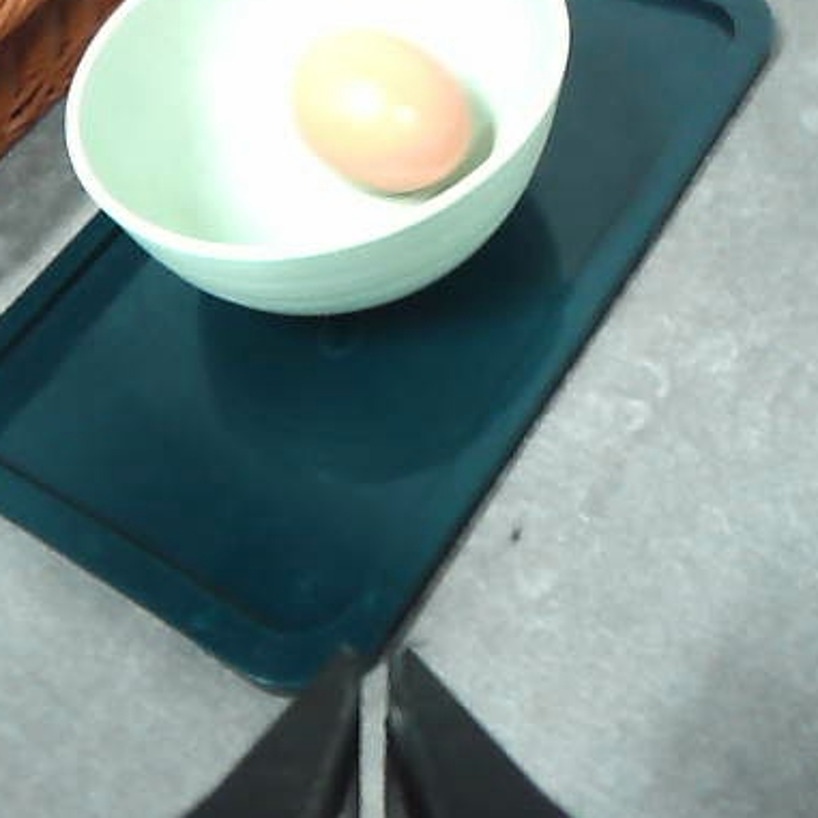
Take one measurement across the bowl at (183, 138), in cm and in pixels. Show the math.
True size ≈ 12.3 cm
Edge pixels: (67, 123), (550, 123)
Apparent size = 550 - 67 = 483 px
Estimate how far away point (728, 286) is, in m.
0.271
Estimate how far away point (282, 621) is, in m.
0.241
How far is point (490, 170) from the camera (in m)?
0.225
